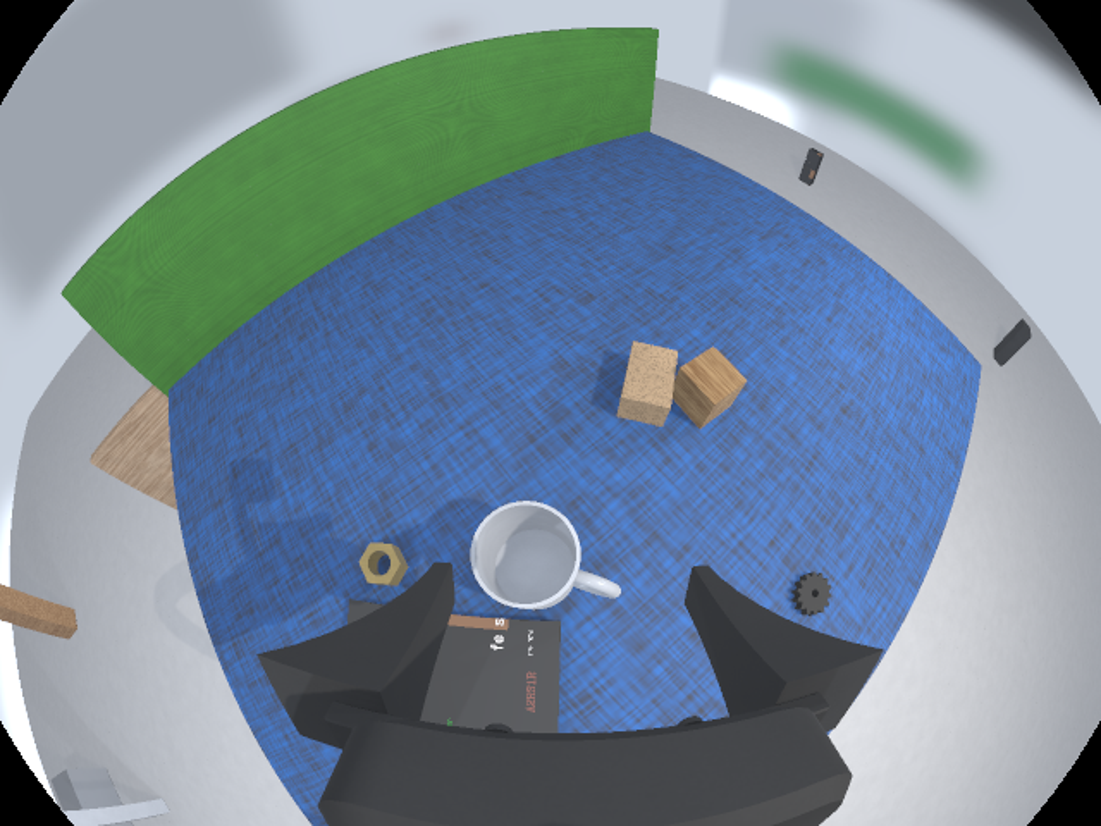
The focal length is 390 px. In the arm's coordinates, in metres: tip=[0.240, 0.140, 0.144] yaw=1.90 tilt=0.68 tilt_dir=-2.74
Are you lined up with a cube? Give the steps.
Cube: pixel (707, 386)
Where the gripper would land if lowered straight down: (569, 603)
Gap right in the image ≈ 0.134 m
Gap up in the image ≈ 0.194 m
Image right, in the arm's axes = (cos(yaw), sin(yaw)) = (cos(1.90), sin(1.90)) = (-0.323, 0.946)
Image up, in the arm's axes = (-sin(yaw), cos(yaw)) = (-0.946, -0.323)
Move = gap right · image right + gap up · image up = 0.134 · (-0.323, 0.946) + 0.194 · (-0.946, -0.323) = (-0.227, 0.064) m
Goal = tip + move = (0.240, 0.140) + (-0.227, 0.064) = (0.013, 0.204) m
Length of the move = √((-0.227)² + 0.064²) = 0.236 m
Lined up (within 0.02 m)? 0.236 ≥ 0.02, so no
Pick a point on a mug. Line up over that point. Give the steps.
Mug: pixel (532, 558)
Where the gripper would land if lowered straight down: (569, 603)
Gap right in the image ≈ -0.034 m
Gap up in the image ≈ 0.041 m
Image right, in the arm's axes = (cos(yaw), sin(yaw)) = (cos(1.90), sin(1.90)) = (-0.323, 0.946)
Image up, in the arm's axes = (-sin(yaw), cos(yaw)) = (-0.946, -0.323)
Move = gap right · image right + gap up · image up = -0.034 · (-0.323, 0.946) + 0.041 · (-0.946, -0.323) = (-0.028, -0.045) m
Goal = tip + move = (0.240, 0.140) + (-0.028, -0.045) = (0.212, 0.095) m
Length of the move = √((-0.028)² + (-0.045)²) = 0.053 m
Lined up before the move (within 0.02 m)? 0.053 ≥ 0.02, so no
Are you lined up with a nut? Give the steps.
Nut: pixel (372, 565)
Where the gripper would land if lowered straight down: (569, 603)
Gap right in the image ≈ -0.187 m
Gap up in the image ≈ 0.021 m
Image right, in the arm's axes = (cos(yaw), sin(yaw)) = (cos(1.90), sin(1.90)) = (-0.323, 0.946)
Image up, in the arm's axes = (-sin(yaw), cos(yaw)) = (-0.946, -0.323)
Move = gap right · image right + gap up · image up = -0.187 · (-0.323, 0.946) + 0.021 · (-0.946, -0.323) = (0.041, -0.184) m
Goal = tip + move = (0.240, 0.140) + (0.041, -0.184) = (0.281, -0.044) m
Length of the move = √(0.041² + (-0.184)²) = 0.189 m
Lined up (within 0.02 m)? 0.189 ≥ 0.02, so no
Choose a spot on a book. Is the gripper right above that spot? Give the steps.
Book: pixel (492, 673)
Where the gripper would land if lowered straight down: (569, 603)
Gap right in the image ≈ -0.062 m
Gap up in the image ≈ -0.065 m
Image right, in the arm's axes = (cos(yaw), sin(yaw)) = (cos(1.90), sin(1.90)) = (-0.323, 0.946)
Image up, in the arm's axes = (-sin(yaw), cos(yaw)) = (-0.946, -0.323)
Move = gap right · image right + gap up · image up = -0.062 · (-0.323, 0.946) + (-0.065) · (-0.946, -0.323) = (0.082, -0.038) m
Goal = tip + move = (0.240, 0.140) + (0.082, -0.038) = (0.322, 0.102) m
Length of the move = √(0.082² + (-0.038)²) = 0.090 m
Lined up (within 0.02 m)? 0.090 ≥ 0.02, so no
